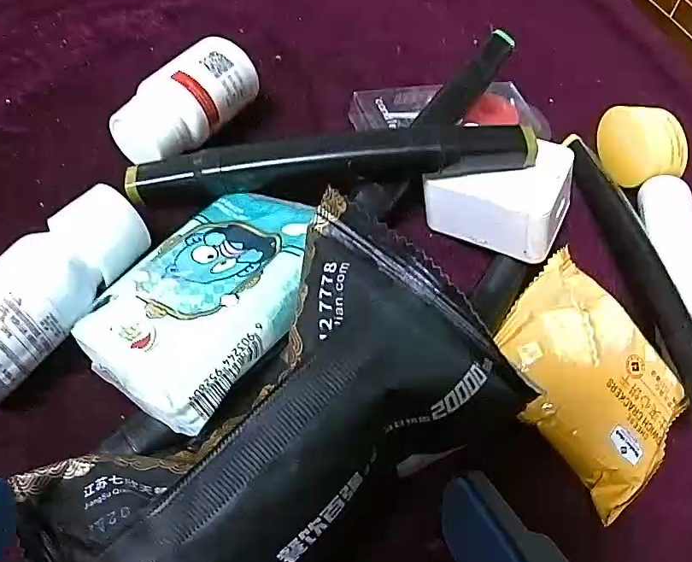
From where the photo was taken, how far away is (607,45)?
0.309 meters

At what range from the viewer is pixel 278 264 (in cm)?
14.6

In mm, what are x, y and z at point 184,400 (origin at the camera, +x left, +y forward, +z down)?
(40, 125, 30)

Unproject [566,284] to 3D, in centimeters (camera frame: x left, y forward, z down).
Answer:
(-7.8, 17.4, 0.0)

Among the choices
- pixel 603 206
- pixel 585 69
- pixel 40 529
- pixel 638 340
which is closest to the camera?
pixel 40 529

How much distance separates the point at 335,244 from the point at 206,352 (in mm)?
44

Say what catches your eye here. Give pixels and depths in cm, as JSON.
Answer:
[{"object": "white charger block", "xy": [498, 206], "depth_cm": 17.1}, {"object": "black foil pouch", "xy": [290, 471], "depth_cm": 10.5}, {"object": "white tissue pack", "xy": [205, 310], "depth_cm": 14.0}, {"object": "yellow snack packet", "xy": [589, 370], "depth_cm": 15.6}]

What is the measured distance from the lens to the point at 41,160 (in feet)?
0.621

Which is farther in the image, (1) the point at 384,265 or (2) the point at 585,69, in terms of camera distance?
(2) the point at 585,69

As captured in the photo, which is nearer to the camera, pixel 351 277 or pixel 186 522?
pixel 186 522

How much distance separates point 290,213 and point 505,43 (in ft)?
0.452

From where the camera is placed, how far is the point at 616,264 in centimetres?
21.2

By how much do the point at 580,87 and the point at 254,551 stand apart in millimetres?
290

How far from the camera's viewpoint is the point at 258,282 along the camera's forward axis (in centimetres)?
14.3

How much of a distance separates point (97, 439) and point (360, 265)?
96 mm

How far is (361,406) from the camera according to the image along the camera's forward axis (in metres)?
0.114

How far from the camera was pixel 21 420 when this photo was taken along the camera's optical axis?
139mm

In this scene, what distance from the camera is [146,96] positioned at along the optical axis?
0.570ft
